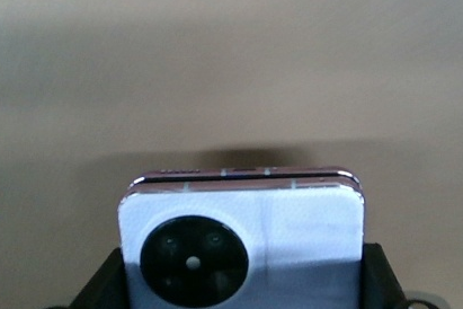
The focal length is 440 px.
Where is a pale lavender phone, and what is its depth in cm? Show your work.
Pixel: (243, 249)
Edges: (126, 267), (358, 267)
Size in pixels = 358 - 126 = 232 px
Physical size ≈ 6.9 cm
Distance = focal length × physical size / size in pixels = 440 × 6.9 / 232 = 13.1 cm
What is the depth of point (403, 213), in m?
0.184
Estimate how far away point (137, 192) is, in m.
0.123
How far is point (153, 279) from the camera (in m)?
0.125
